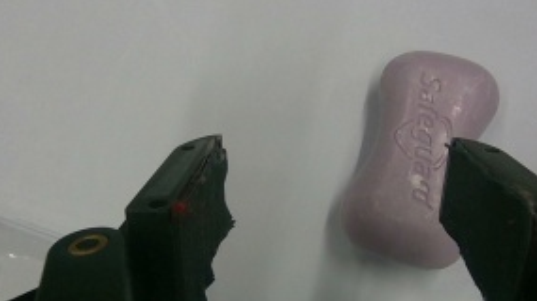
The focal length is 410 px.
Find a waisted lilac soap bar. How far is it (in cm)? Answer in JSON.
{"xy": [421, 170], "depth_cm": 15.7}
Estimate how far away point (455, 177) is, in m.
0.096
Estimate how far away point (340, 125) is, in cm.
20.2
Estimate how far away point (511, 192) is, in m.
0.076
